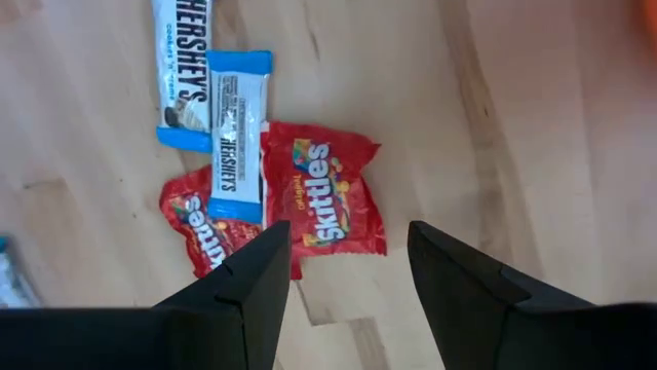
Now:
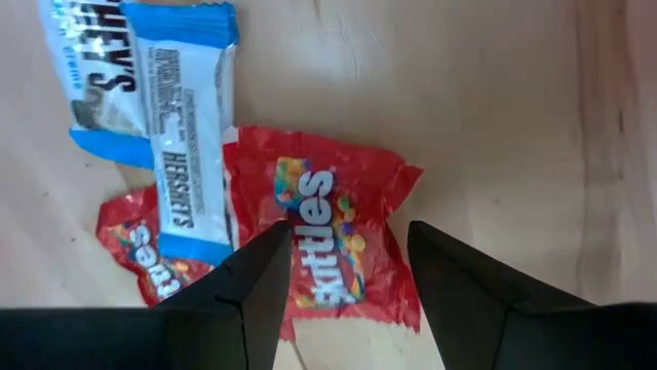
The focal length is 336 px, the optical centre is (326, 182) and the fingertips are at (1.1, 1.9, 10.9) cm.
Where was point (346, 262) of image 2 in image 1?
[338, 202]
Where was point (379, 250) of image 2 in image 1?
[358, 191]
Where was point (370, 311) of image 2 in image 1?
[354, 246]
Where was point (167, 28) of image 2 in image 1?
[231, 64]
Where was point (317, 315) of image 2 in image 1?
[318, 252]
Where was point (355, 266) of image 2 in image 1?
[343, 204]
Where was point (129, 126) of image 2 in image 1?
[199, 124]
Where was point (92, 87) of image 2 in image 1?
[180, 99]
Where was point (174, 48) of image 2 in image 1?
[234, 75]
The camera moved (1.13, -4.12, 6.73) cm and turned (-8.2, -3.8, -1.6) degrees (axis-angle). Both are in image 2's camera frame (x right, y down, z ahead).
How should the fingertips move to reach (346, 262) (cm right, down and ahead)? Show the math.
Match in image 1: (338, 202)
Lens distortion: small
Corrected for the turn = (338, 202) rotated by (8.2, 3.8, 1.6) degrees = (361, 154)
Disparity in y = 154 − 262 = -108 px
Pixels from centre = 154 − 182 = -28 px
Depth = (focal length × move down − pixels from centre × move ahead) ÷ disparity = (336 × (-4.12) − (-28) × 6.73) ÷ (-108) = (-1384.32 − (-188.44)) ÷ (-108) = -1195.88 ÷ (-108) = 11.1 cm
Right of the camera = (x − centre x) × depth ÷ focal length = (346 − 326) × 11.1 ÷ 336 = 0.7 cm
Down from the camera = (y − centre y) × depth ÷ focal length = (262 − 182) × 11.1 ÷ 336 = 2.6 cm
Offset = (right, down, depth) − fingertips = (0.7, 2.6, 11.1) − (1.1, 1.9, 10.9) = (-0.4, 0.7, 0.2) cm
If I closed now, would that point be between the fingertips? yes
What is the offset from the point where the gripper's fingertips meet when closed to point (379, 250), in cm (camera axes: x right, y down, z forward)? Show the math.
Match in image 1: (358, 191)
Lens distortion: small
Corrected for the turn = (358, 191) rotated by (8.2, 3.8, 1.6) degrees = (381, 144)
Disparity in y = 144 − 250 = -106 px
Pixels from centre = 144 − 182 = -38 px
Depth = (focal length × move down − pixels from centre × move ahead) ÷ disparity = (336 × (-4.12) − (-38) × 6.73) ÷ (-106) = (-1384.32 − (-255.74)) ÷ (-106) = -1128.58 ÷ (-106) = 10.6 cm
Right of the camera = (x − centre x) × depth ÷ focal length = (379 − 326) × 10.6 ÷ 336 = 1.7 cm
Down from the camera = (y − centre y) × depth ÷ focal length = (250 − 182) × 10.6 ÷ 336 = 2.1 cm
Offset = (right, down, depth) − fingertips = (1.7, 2.1, 10.6) − (1.1, 1.9, 10.9) = (0.6, 0.2, -0.3) cm
If I closed now, would that point be between the fingertips? yes
